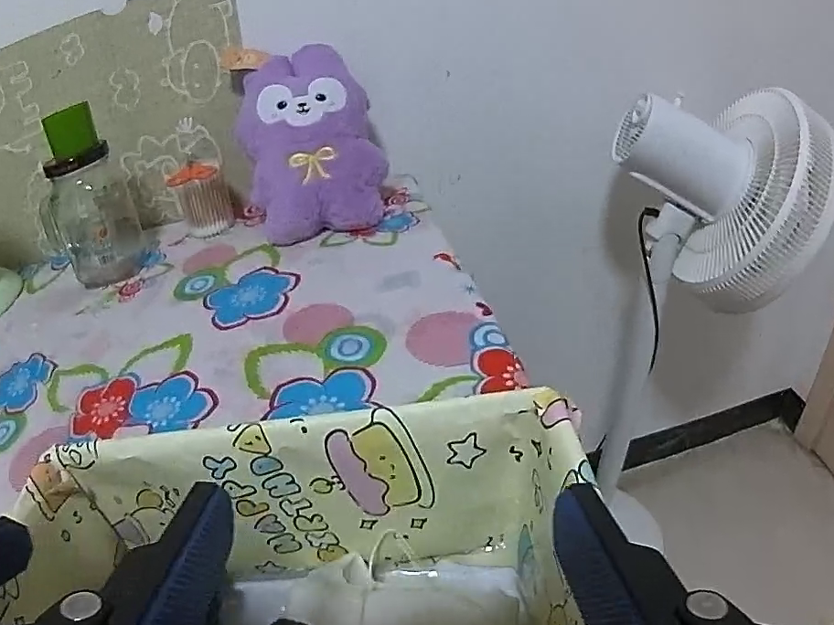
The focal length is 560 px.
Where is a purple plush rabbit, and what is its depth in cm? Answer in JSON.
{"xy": [302, 127], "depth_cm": 51.7}
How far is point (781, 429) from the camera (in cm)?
114.4
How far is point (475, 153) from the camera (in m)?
0.682
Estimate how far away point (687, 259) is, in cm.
61.5
